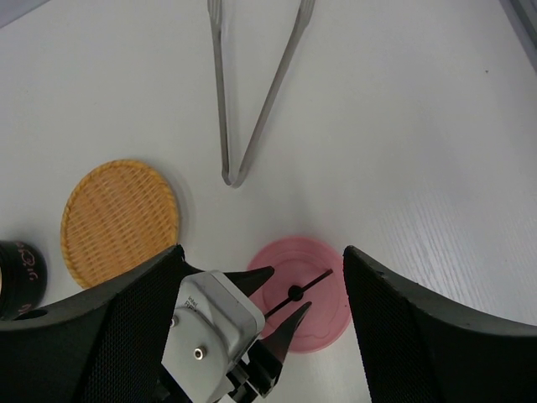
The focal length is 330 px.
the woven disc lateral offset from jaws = Left by 7 in
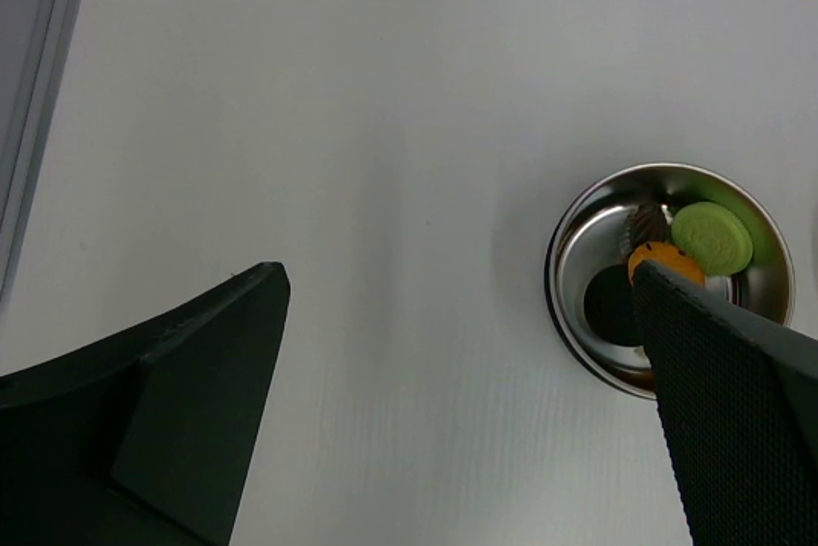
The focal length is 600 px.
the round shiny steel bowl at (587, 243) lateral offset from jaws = Right by 3 in
